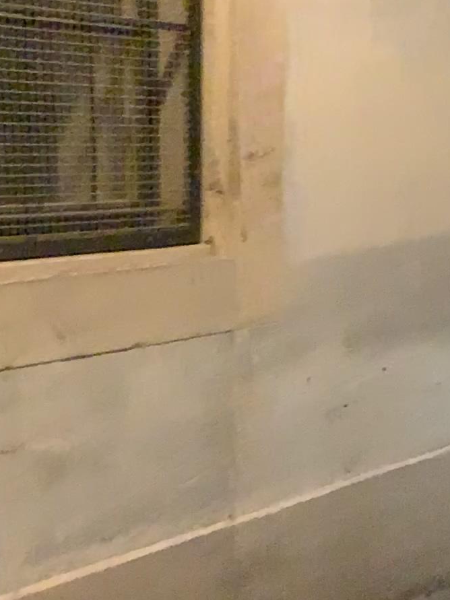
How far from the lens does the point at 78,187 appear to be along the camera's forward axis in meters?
2.12

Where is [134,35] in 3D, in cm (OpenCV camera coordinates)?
(-19, -54, 219)

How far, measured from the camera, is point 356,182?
2591 mm

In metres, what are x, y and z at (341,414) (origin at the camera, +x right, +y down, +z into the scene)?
(0.29, 0.28, 2.65)

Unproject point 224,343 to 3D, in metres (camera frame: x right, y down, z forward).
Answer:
(0.00, 0.10, 2.32)

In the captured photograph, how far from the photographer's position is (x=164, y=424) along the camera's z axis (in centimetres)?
222

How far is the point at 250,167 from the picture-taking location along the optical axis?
2.32 metres

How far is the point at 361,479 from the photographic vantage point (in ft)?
8.96

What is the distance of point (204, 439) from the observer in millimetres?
2308

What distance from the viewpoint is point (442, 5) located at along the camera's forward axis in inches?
109

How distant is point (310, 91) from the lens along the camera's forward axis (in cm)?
243

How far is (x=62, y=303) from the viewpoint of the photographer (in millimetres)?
1981
